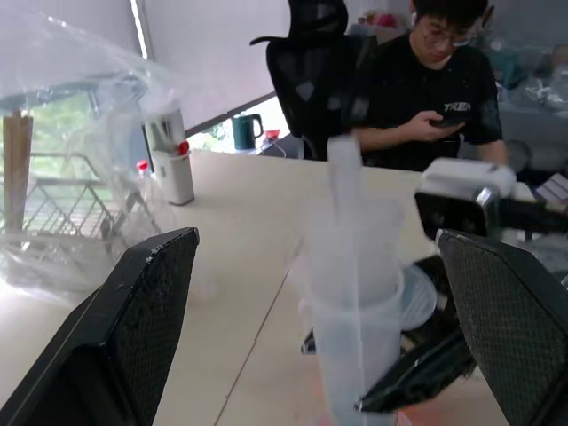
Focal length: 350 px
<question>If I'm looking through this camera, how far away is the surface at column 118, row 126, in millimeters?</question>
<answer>It's roughly 357 millimeters from the lens.</answer>
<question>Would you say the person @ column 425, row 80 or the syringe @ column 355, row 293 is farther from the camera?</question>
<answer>Probably the person.</answer>
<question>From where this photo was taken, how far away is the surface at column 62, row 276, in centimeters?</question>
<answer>The camera is 37.9 centimeters from the surface at column 62, row 276.</answer>
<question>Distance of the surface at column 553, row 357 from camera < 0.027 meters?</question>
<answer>no</answer>
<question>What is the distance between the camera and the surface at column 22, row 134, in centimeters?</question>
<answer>That's 33.7 centimeters.</answer>
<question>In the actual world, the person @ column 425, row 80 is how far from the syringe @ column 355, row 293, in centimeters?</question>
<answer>It comes to 109.1 centimeters.</answer>
